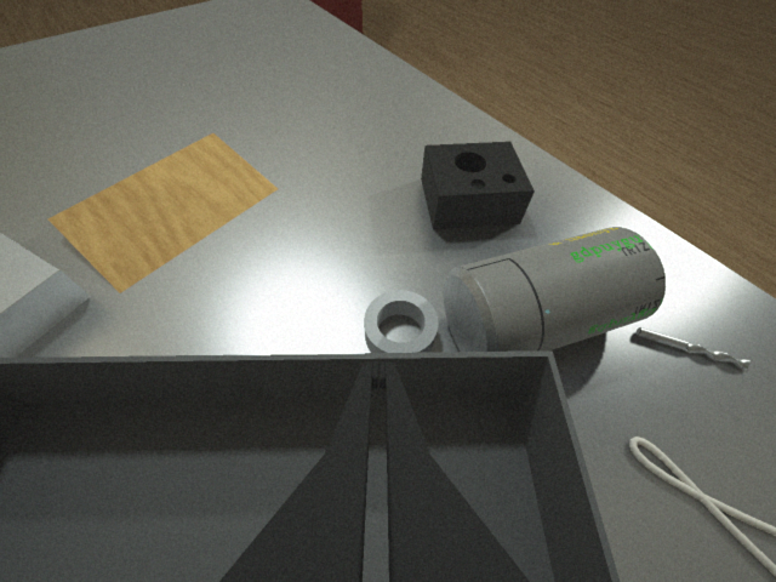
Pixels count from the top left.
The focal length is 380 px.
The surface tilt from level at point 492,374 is 90°.
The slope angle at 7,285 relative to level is 0°.
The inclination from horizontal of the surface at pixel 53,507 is 0°.
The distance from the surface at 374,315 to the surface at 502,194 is 6 inches.
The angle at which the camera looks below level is 56°.
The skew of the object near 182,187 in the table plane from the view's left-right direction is 50°.
